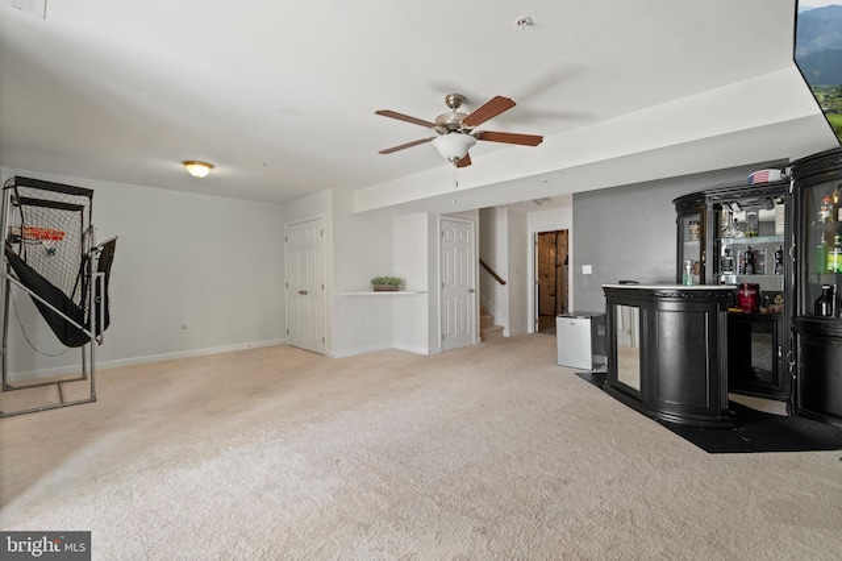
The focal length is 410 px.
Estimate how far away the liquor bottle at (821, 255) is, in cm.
310.0
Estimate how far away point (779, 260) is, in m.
3.69
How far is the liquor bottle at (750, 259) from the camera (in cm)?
385.4
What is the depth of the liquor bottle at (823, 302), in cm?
305.7
